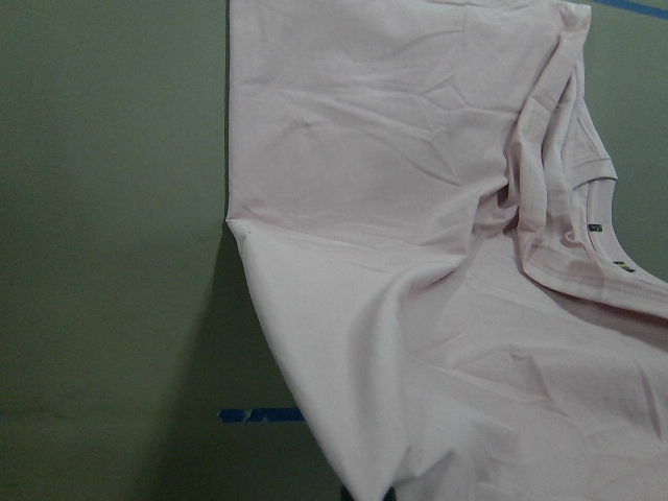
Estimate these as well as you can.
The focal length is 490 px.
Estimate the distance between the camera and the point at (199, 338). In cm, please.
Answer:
36.5
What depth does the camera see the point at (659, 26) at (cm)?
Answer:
49.1
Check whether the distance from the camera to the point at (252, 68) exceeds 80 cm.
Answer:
No.
